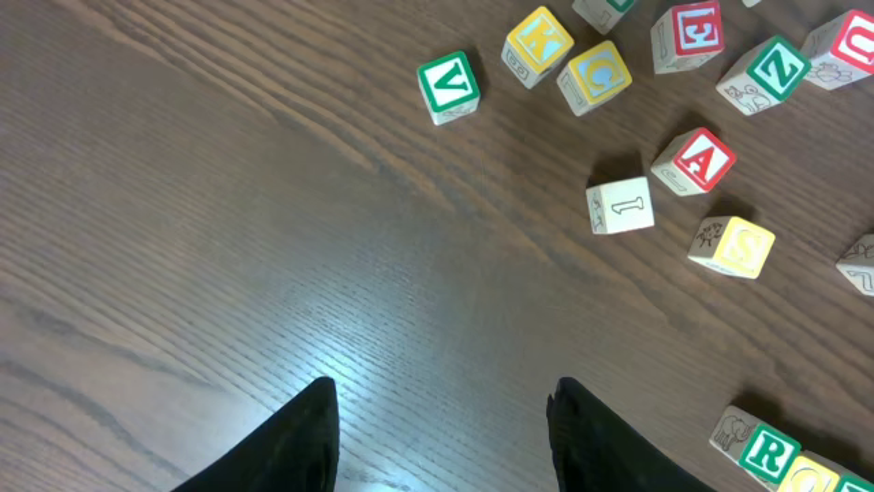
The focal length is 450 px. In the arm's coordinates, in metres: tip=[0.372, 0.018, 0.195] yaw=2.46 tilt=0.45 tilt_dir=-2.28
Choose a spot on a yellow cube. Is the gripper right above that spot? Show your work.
Yellow cube: at (811, 472)
Where the gripper would land: (434, 294)
Offset right in the picture ≈ 0.232 m
Offset up in the picture ≈ -0.104 m
Picture right, in the arm's axes = (cos(yaw), sin(yaw)) = (cos(2.46), sin(2.46)) = (-0.777, 0.630)
Picture up, in the arm's axes = (-sin(yaw), cos(yaw)) = (-0.630, -0.777)
Move = offset right × picture right + offset up × picture up = 0.232 × (-0.777, 0.630) + (-0.104) × (-0.630, -0.777) = (-0.115, 0.227) m
Target = tip + move = (0.372, 0.018) + (-0.115, 0.227) = (0.257, 0.245) m
Length of the move = √((-0.115)² + 0.227²) = 0.254 m
Lined up (within 0.02 m)? 0.254 ≥ 0.02, so no
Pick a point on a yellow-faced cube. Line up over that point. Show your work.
Yellow-faced cube: at (732, 243)
Where the gripper would land: (434, 294)
Offset right in the picture ≈ 0.179 m
Offset up in the picture ≈ 0.035 m
Picture right, in the arm's axes = (cos(yaw), sin(yaw)) = (cos(2.46), sin(2.46)) = (-0.777, 0.630)
Picture up, in the arm's axes = (-sin(yaw), cos(yaw)) = (-0.630, -0.777)
Move = offset right × picture right + offset up × picture up = 0.179 × (-0.777, 0.630) + 0.035 × (-0.630, -0.777) = (-0.161, 0.086) m
Target = tip + move = (0.372, 0.018) + (-0.161, 0.086) = (0.211, 0.104) m
Length of the move = √((-0.161)² + 0.086²) = 0.183 m
Lined up before moving (within 0.02 m)? 0.183 ≥ 0.02, so no
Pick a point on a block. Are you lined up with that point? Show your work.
Block: at (538, 43)
Where the gripper would land: (434, 294)
Offset right in the picture ≈ 0.061 m
Offset up in the picture ≈ 0.154 m
Picture right, in the arm's axes = (cos(yaw), sin(yaw)) = (cos(2.46), sin(2.46)) = (-0.777, 0.630)
Picture up, in the arm's axes = (-sin(yaw), cos(yaw)) = (-0.630, -0.777)
Move = offset right × picture right + offset up × picture up = 0.061 × (-0.777, 0.630) + 0.154 × (-0.630, -0.777) = (-0.144, -0.081) m
Target = tip + move = (0.372, 0.018) + (-0.144, -0.081) = (0.228, -0.063) m
Length of the move = √((-0.144)² + (-0.081)²) = 0.165 m
Lined up (within 0.02 m)? 0.165 ≥ 0.02, so no
